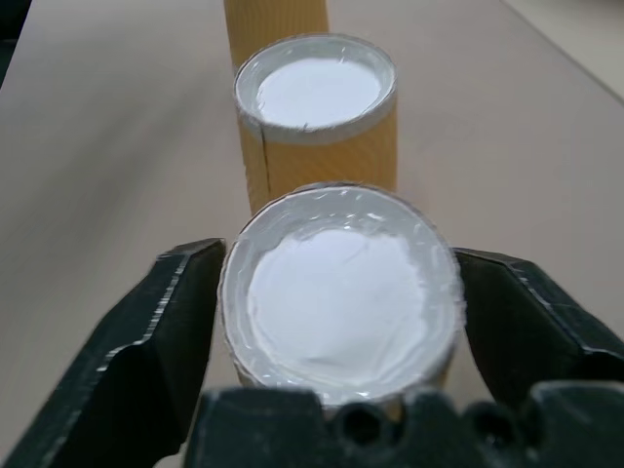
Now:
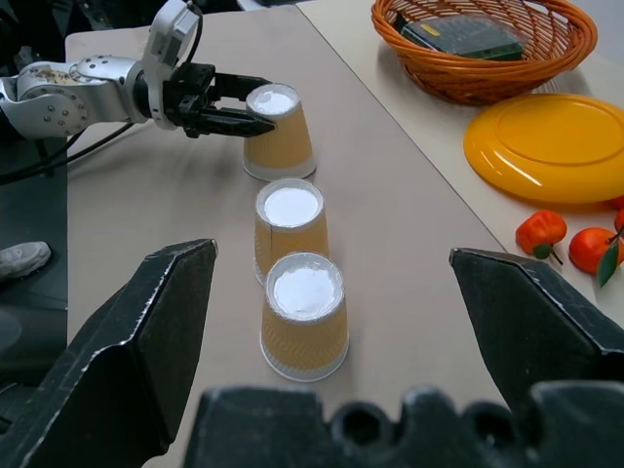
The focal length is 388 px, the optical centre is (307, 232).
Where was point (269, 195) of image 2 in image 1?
[272, 71]
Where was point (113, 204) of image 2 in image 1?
[49, 128]
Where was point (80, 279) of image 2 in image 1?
out of view
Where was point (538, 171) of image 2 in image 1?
out of view
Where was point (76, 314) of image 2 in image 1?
out of view
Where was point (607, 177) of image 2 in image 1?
out of view
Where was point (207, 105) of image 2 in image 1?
out of view
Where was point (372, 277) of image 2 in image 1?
hidden
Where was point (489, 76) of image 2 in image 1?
out of view
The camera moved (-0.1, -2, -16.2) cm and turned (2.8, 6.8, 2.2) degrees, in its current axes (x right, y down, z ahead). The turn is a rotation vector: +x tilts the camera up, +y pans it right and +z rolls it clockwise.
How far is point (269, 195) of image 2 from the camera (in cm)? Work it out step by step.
Same point in image 1: (272, 71)
Lens distortion: small
Without the rotation = (272, 71) rotated by (-2.8, -6.8, -2.2) degrees = (220, 92)
Disparity in y = 92 − 195 = -103 px
Pixels from centre = 92 − 232 = -140 px
Depth = (focal length × move down − pixels from centre × move ahead) / disparity = (388 × (-2) − (-140) × (-16.2)) / (-103) = (-776 − 2268) / (-103) = -3044 / (-103) = 29.6 cm
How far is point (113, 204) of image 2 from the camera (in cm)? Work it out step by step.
Same point in image 1: (49, 128)
Lens distortion: small
Without the rotation = (49, 128) rotated by (-2.8, -6.8, -2.2) degrees = (-24, 151)
Disparity in x = -24 − 113 = -137 px
Pixels from centre = -24 − 307 = -331 px
Depth = (focal length × move right − pixels from centre × move ahead) / disparity = (388 × (-0.1) − (-331) × (-16.2)) / (-137) = (-38.8 − 5362.2) / (-137) = -5401 / (-137) = 39.4 cm
